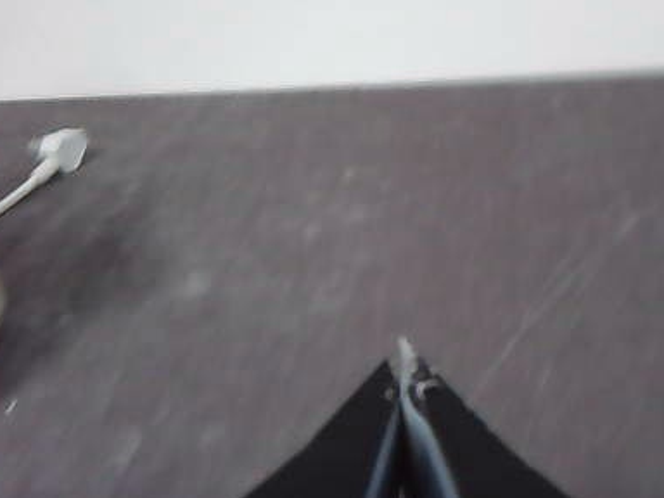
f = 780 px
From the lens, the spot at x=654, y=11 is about 27.2 inches away.
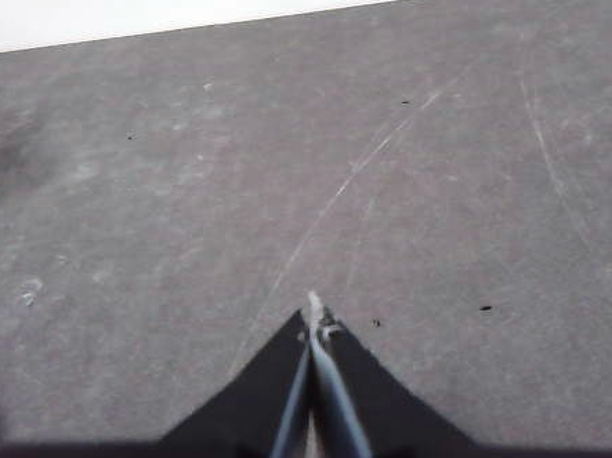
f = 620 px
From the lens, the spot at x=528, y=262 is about 12.8 inches away.
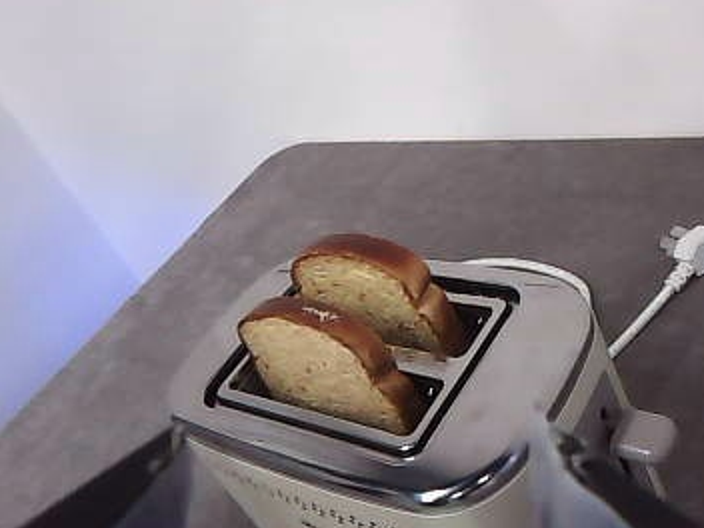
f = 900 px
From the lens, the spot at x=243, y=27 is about 42.1 inches away.
